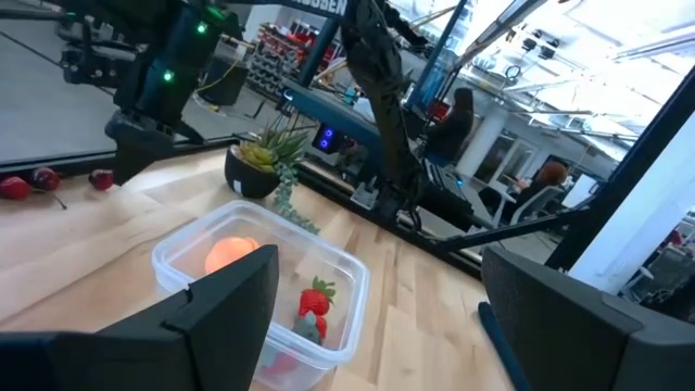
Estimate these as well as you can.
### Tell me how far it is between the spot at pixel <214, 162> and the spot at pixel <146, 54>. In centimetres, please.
29.9

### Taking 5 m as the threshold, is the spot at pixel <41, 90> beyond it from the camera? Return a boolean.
False

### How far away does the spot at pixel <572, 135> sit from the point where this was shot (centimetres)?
405.9

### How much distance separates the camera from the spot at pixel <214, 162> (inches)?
24.7

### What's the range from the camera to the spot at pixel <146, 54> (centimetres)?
34.1

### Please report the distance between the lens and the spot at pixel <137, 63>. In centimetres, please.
34.0

